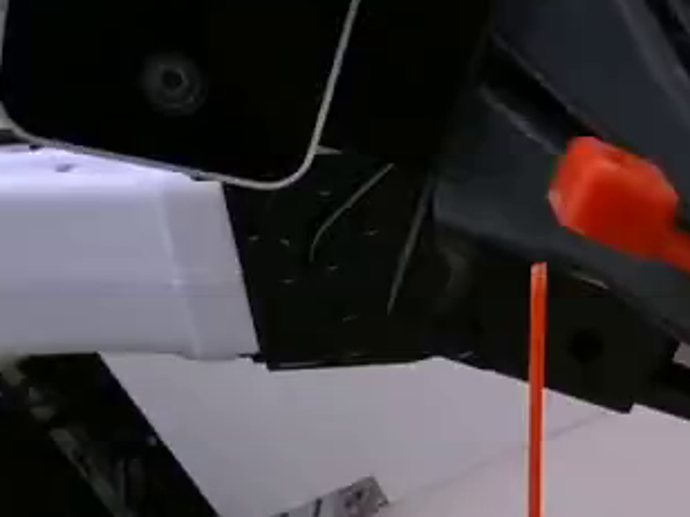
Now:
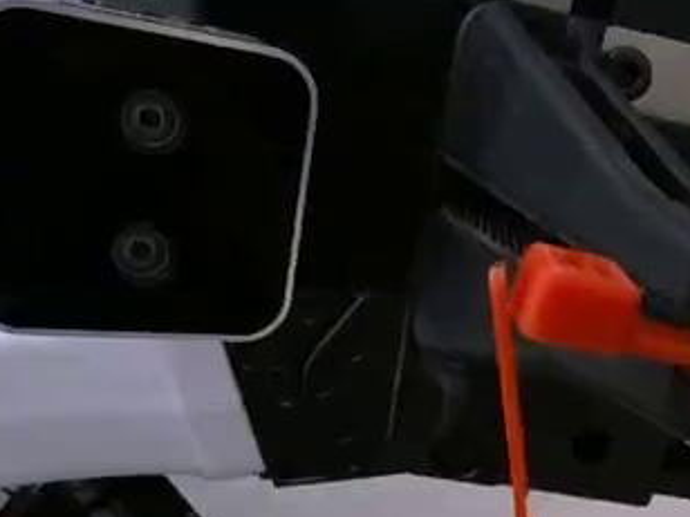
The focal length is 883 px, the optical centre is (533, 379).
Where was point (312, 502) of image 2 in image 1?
[278, 432]
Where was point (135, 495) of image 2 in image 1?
[95, 416]
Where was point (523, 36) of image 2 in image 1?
moved
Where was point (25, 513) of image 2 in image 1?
out of view
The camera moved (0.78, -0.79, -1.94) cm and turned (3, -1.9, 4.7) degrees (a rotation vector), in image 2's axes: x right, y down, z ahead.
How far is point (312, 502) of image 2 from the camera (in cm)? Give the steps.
Match in image 1: (278, 432)
Lens distortion: small
With the camera's turn undone = (278, 432) rotated by (-3, 1.9, -4.7) degrees = (315, 497)
Disparity in y = 497 - 502 = -5 px, too small to triangulate
Estimated depth ≈ 86.5 cm
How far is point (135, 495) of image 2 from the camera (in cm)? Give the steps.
Match in image 1: (95, 416)
Lens distortion: small
With the camera's turn undone = (95, 416) rotated by (-3, 1.9, -4.7) degrees = (135, 496)
Disparity in y = 496 - 495 = 1 px, too small to triangulate
Estimated depth ≈ 200.6 cm
